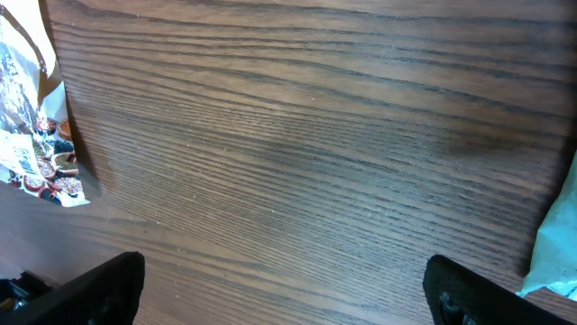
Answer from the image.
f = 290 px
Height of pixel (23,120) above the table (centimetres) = 2.5
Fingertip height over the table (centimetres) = 6.2
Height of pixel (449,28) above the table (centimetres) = 0.0
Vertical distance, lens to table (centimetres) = 12.5
